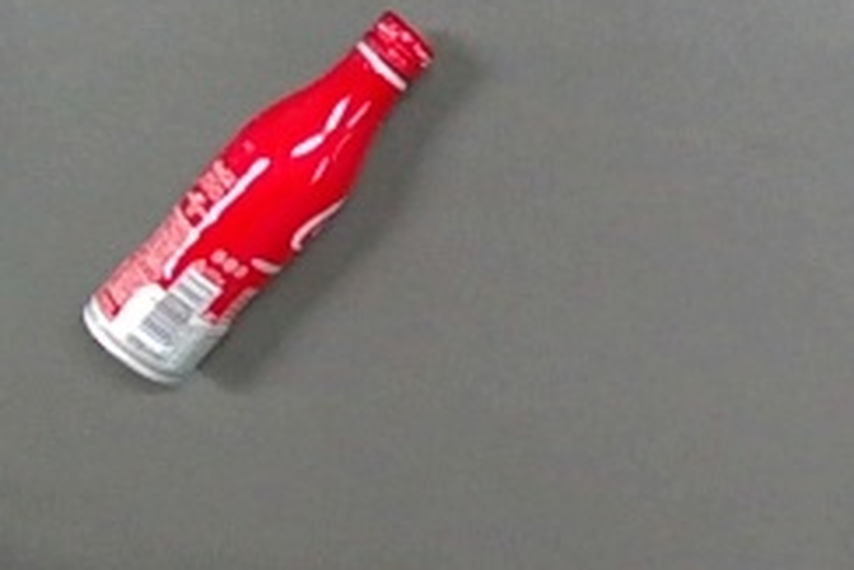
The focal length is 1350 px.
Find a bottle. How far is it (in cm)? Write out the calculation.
Pixel: (288, 166)
Edge pixels: (118, 359), (413, 31)
Span in the image = sqrt((413 - 118)**2 + (359 - 31)**2) = 441 px
True span ~ 18.9 cm
Distance = focal length * true span / span in the image = 1350 * 18.9 / 441 = 57.9 cm
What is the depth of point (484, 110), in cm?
60.1
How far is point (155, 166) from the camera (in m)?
0.607
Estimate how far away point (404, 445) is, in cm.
62.3
